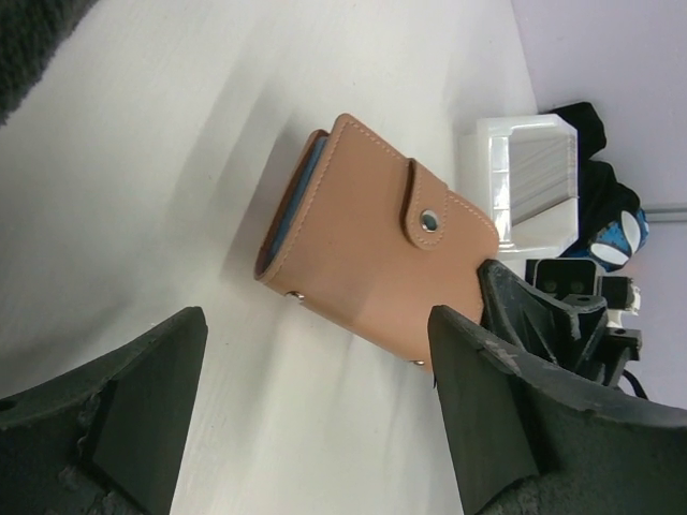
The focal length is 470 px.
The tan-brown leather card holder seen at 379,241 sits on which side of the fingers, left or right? Right.
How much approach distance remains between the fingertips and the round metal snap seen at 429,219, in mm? 61 mm ahead.
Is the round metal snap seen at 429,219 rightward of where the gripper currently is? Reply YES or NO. YES
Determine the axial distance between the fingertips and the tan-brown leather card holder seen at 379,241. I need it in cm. Approximately 4.4 cm.
